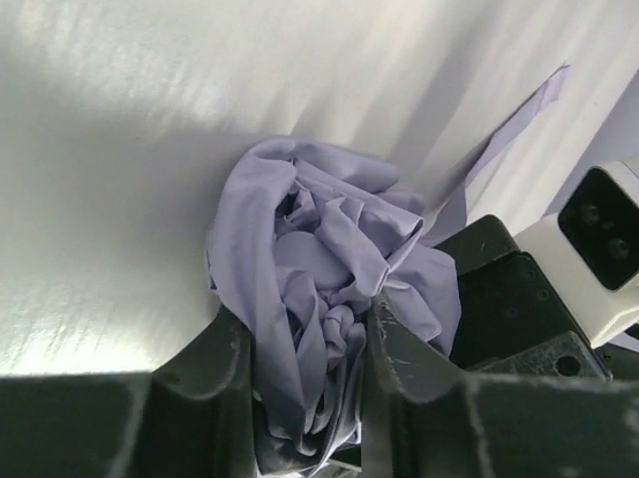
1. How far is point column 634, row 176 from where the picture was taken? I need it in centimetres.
Point column 634, row 176 is at a depth of 17.5 cm.
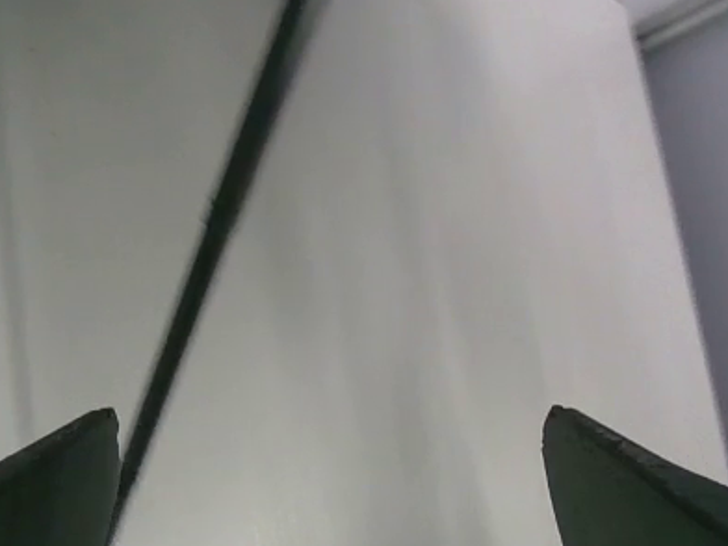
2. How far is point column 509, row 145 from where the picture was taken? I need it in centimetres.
Point column 509, row 145 is at a depth of 56.2 cm.
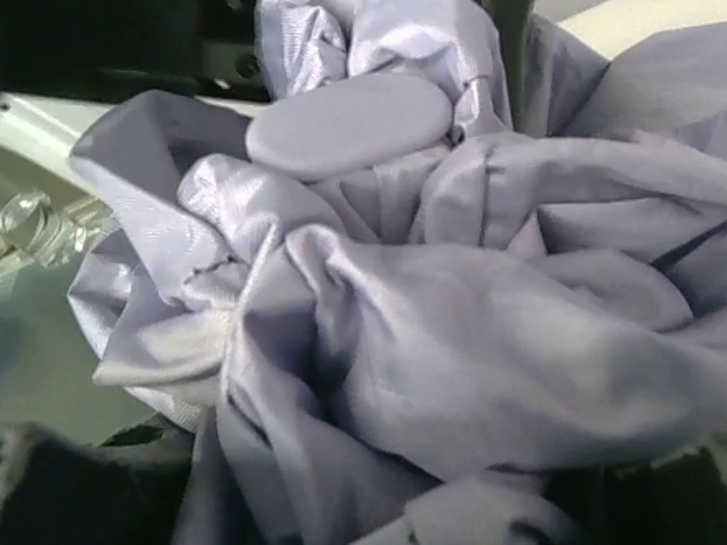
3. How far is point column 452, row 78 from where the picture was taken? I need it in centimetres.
Point column 452, row 78 is at a depth of 10.3 cm.
